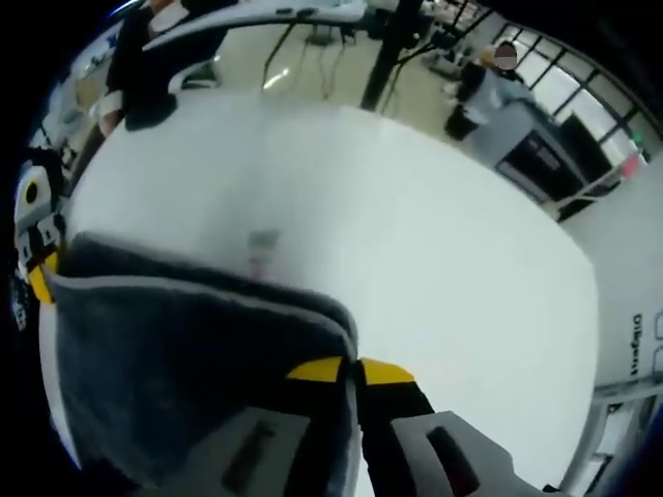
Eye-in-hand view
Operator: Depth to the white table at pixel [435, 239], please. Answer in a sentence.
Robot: I'd estimate 192 millimetres.
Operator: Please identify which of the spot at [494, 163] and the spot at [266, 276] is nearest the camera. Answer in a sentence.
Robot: The spot at [266, 276] is nearer the lens.
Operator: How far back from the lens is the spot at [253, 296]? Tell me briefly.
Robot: Around 131 millimetres.
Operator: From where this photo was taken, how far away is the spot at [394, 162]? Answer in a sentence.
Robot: That's 212 millimetres.
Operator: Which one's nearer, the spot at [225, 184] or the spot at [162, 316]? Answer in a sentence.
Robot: The spot at [162, 316] is nearer.
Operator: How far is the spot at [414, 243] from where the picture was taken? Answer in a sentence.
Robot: Its depth is about 184 millimetres.
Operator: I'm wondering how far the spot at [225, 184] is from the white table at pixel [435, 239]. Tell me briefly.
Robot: ~195 millimetres
